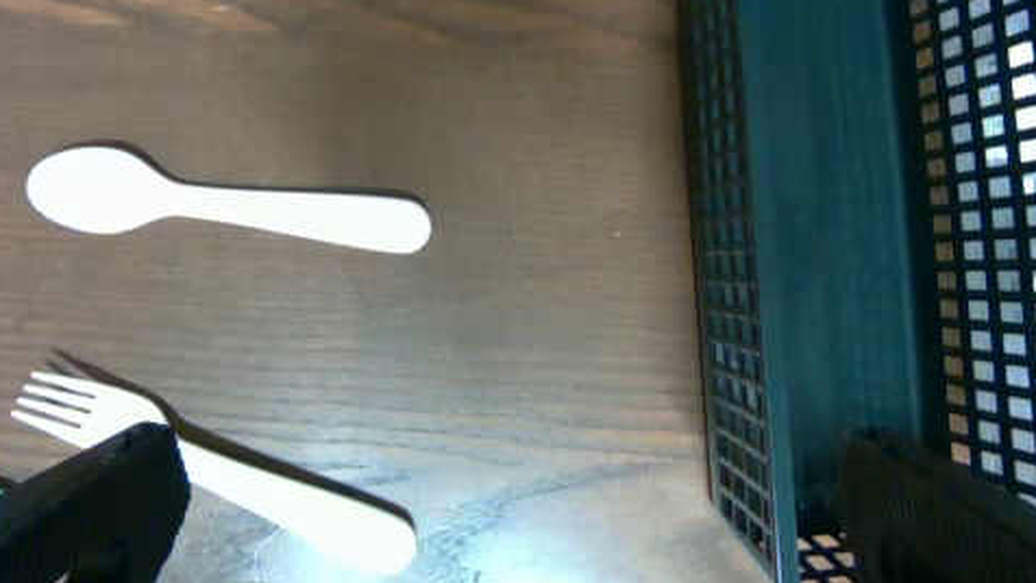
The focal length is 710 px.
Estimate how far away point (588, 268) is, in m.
0.308
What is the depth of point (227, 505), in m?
0.280
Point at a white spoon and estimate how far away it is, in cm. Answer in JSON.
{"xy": [99, 192], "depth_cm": 28.4}
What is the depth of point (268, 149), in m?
0.295
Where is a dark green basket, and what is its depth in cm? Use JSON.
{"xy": [906, 307], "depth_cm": 32.1}
